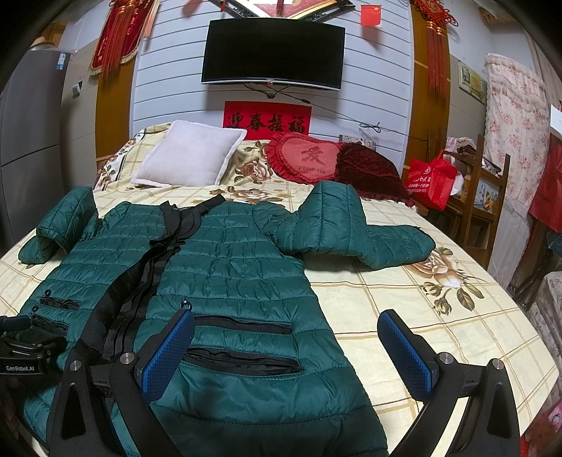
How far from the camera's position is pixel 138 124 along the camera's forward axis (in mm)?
968

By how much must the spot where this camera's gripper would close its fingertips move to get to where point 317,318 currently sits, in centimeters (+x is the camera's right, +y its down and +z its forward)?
(3.6, 3.8, 9.4)

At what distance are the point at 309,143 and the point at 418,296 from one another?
1.01m

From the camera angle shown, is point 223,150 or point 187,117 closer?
point 223,150

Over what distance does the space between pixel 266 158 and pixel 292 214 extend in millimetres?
819

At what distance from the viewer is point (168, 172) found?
2.480ft

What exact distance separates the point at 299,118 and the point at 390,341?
1254mm

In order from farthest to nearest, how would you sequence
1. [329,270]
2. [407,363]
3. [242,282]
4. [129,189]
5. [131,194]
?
1. [129,189]
2. [131,194]
3. [329,270]
4. [242,282]
5. [407,363]

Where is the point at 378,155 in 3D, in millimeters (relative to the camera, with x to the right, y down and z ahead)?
(580, -570, 1142)

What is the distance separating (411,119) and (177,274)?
4.896ft

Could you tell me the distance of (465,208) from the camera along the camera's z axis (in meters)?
0.84

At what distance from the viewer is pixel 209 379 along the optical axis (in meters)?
0.15

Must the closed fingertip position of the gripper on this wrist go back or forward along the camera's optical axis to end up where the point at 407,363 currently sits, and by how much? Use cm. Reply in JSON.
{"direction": "back", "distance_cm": 6.1}

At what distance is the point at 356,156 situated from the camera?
1.11 metres

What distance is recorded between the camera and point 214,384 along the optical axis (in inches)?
5.61

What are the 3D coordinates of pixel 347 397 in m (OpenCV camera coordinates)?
(0.052, 0.119, 0.140)

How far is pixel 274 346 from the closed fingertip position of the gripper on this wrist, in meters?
0.08

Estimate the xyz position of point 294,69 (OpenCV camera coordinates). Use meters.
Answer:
(0.057, -0.911, 0.819)

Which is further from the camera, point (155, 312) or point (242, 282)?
point (242, 282)

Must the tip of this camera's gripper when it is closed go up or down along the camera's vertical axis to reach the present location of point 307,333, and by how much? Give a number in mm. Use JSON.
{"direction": "down", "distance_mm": 49}

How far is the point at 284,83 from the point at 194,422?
1236 millimetres

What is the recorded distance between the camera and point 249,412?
0.12 meters

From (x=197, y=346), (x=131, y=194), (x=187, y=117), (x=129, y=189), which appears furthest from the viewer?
(x=187, y=117)

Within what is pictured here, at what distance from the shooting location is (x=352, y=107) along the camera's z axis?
1.03 m

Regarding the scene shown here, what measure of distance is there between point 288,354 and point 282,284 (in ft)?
0.34

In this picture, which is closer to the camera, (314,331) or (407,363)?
(407,363)

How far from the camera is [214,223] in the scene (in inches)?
16.50
